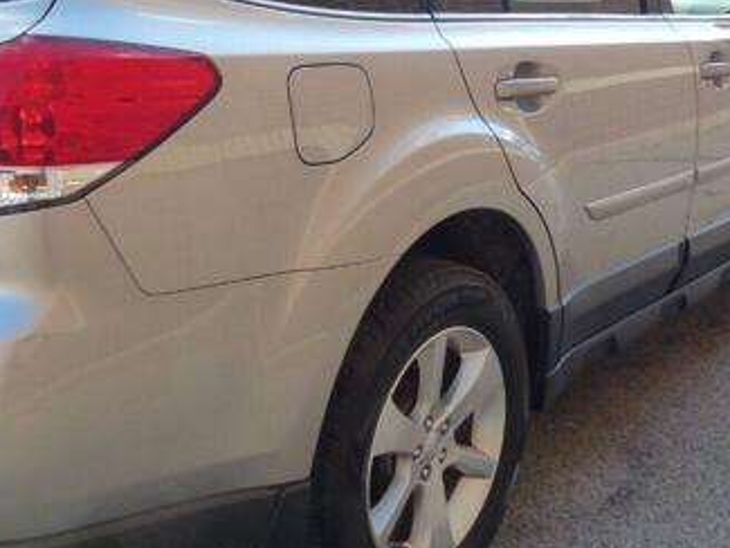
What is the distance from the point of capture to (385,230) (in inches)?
88.0

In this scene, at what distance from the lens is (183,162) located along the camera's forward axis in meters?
1.85

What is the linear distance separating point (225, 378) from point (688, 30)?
2.22 meters

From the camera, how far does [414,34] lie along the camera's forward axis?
2405 millimetres

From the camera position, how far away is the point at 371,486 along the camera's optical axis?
247 cm

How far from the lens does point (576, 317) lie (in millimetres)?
3064

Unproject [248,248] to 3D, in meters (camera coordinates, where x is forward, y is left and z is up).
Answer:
(1.97, 0.20, 0.04)

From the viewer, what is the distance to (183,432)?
195 centimetres

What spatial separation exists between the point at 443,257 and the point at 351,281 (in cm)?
53

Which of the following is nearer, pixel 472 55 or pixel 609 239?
pixel 472 55

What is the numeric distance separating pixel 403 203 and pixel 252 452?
1.90ft

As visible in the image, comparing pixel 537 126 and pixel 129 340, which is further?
pixel 537 126

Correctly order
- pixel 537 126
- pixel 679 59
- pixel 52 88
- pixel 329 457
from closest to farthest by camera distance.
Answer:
pixel 52 88
pixel 329 457
pixel 537 126
pixel 679 59

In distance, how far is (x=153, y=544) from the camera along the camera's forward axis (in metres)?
1.96

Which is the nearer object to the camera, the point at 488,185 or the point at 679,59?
the point at 488,185

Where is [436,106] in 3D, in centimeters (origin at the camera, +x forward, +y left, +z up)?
(239, -15, 35)

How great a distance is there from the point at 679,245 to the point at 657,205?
27 centimetres

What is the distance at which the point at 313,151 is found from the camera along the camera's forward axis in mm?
2069

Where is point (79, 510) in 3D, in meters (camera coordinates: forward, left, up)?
(1.84, 0.47, -0.39)

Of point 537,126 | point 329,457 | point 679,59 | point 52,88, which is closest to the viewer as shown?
point 52,88

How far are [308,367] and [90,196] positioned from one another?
58cm

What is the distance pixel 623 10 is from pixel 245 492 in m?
1.95

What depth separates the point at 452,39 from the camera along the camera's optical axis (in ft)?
8.24
